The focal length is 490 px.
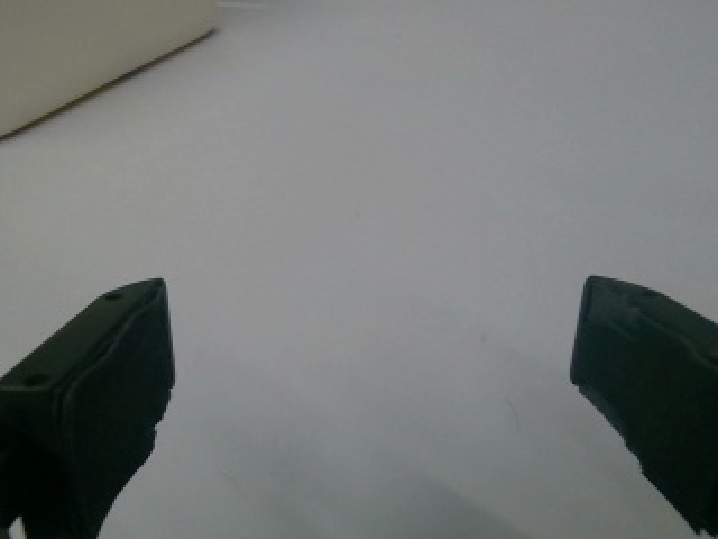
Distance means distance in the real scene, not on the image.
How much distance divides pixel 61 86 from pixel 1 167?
0.079m

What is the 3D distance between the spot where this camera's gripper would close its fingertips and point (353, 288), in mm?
73

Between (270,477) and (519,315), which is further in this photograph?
(519,315)

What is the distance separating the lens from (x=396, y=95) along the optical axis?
299 millimetres

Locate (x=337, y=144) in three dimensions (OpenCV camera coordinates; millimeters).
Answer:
(-12, -68, 265)

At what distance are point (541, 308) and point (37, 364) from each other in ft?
0.488

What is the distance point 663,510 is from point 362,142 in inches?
8.05

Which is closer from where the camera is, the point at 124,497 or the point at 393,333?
the point at 124,497

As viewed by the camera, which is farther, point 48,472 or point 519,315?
point 519,315

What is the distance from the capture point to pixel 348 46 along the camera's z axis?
14.52 inches

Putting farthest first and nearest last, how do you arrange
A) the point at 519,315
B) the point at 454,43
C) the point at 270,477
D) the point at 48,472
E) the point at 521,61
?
the point at 454,43 > the point at 521,61 > the point at 519,315 > the point at 270,477 > the point at 48,472

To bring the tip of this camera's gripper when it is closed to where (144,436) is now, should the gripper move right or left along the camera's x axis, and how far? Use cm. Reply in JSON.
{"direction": "left", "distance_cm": 3.8}

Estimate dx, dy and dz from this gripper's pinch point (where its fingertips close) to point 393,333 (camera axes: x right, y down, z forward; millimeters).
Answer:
(9, 15, 55)

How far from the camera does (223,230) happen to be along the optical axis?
0.729 ft

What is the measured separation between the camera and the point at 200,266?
0.675 ft

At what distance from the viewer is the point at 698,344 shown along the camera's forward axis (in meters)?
0.072

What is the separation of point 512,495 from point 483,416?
0.023m

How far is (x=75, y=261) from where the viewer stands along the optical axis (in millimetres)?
219

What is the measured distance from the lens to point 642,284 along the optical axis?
172mm

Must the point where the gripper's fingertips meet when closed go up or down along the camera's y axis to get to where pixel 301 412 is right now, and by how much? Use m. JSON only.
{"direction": "down", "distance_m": 0.038}

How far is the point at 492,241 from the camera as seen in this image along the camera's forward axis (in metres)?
0.196

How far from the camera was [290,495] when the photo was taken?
132mm

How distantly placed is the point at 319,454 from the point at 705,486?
94 millimetres

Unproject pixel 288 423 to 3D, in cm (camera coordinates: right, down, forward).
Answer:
(-2.2, 4.7, 14.7)

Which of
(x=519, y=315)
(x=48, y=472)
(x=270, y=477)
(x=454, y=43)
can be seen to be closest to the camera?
(x=48, y=472)

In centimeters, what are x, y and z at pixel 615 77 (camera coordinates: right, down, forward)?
(14.5, -10.9, 28.2)

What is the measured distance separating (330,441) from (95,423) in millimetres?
86
